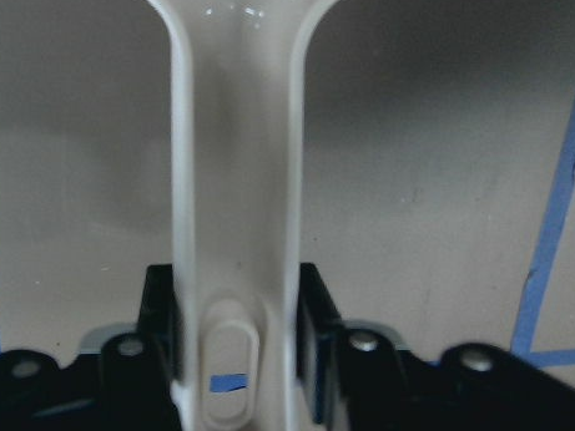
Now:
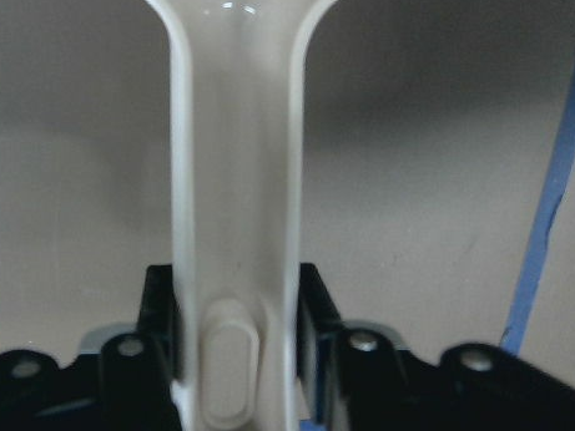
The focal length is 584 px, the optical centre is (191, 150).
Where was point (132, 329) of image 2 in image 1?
on the gripper
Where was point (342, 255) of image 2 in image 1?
[360, 190]
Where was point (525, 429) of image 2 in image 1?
on the gripper
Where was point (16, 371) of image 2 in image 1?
on the gripper
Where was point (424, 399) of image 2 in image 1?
on the gripper
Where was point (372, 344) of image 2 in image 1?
on the gripper
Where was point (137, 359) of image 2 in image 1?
on the gripper
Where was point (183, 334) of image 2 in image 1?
moved
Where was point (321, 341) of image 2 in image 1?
on the gripper
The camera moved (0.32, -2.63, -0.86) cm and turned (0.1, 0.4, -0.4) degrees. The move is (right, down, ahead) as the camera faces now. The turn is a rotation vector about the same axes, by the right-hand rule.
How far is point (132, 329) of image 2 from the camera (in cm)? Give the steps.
Same point in image 1: it moves with the camera, so can't triangulate
Estimated depth: about 11.8 cm
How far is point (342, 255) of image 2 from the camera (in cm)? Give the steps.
Same point in image 1: (360, 190)
Lens distortion: small
Without the rotation = (360, 190) rotated by (-0.1, -0.4, 0.4) degrees = (355, 192)
Parallax in y = 192 - 255 = -63 px
Pixels from centre = 192 - 150 = 42 px
Depth = (focal length * move down - pixels from centre * move ahead) / parallax = (584 * (-2.63) - 42 * (-0.86)) / (-63) = (-1535.92 - (-36.12)) / (-63) = -1499.8 / (-63) = 23.8 cm
